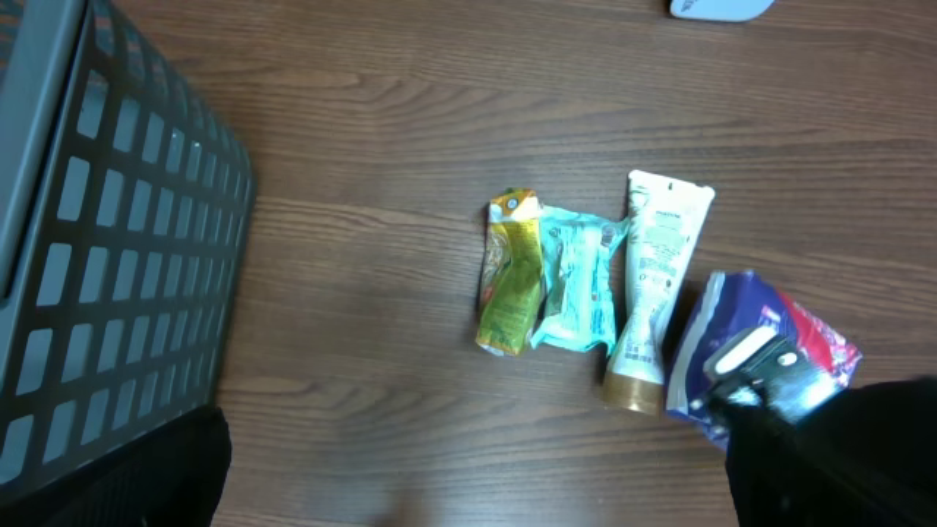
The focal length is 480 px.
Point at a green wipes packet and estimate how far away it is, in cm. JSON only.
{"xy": [580, 239], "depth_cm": 40.4}
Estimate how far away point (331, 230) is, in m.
0.435
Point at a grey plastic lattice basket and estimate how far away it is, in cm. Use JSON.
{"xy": [128, 177], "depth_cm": 22.9}
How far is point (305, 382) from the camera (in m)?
0.428
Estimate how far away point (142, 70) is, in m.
0.231
